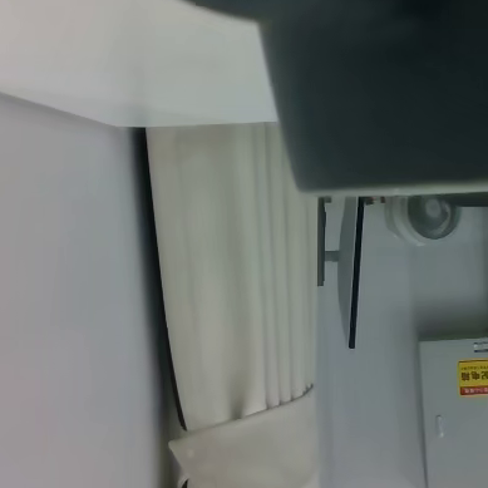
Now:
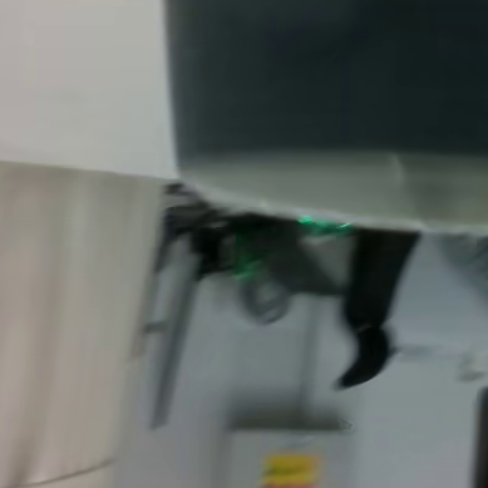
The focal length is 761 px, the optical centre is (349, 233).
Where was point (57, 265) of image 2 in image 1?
[234, 215]
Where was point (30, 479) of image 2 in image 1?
[248, 411]
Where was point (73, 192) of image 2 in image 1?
[236, 144]
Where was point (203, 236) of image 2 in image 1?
hidden
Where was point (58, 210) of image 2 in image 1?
[226, 163]
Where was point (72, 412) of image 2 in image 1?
[272, 347]
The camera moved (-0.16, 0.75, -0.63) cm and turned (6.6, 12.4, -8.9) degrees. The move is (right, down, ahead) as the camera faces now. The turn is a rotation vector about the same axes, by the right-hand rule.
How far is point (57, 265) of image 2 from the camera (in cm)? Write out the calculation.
Same point in image 1: (234, 215)
Lens distortion: small
With the camera's turn undone = (234, 215) rotated by (-6.6, -12.4, 8.9) degrees = (54, 272)
Disparity in y = 272 - 265 = 7 px, too small to triangulate
Depth by eye ≈ 77.5 cm
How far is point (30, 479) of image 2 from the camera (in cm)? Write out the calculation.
Same point in image 1: (248, 411)
Lens distortion: small
With the camera's turn undone = (248, 411) rotated by (-6.6, -12.4, 8.9) degrees = (29, 487)
Disparity in y = 487 - 479 = 8 px, too small to triangulate
Depth by eye ≈ 78.2 cm
